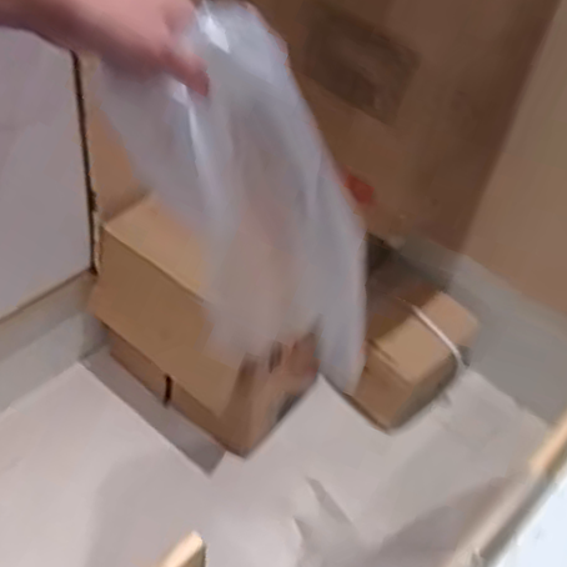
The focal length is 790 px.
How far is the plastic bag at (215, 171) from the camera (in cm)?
59.1
